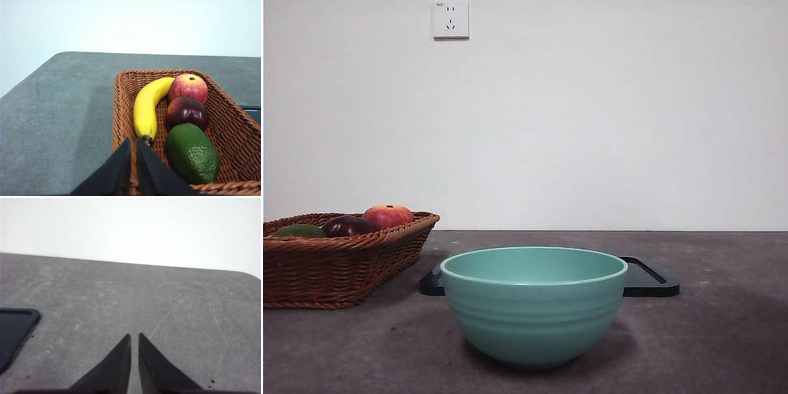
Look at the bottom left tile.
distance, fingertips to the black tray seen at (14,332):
0.283 m
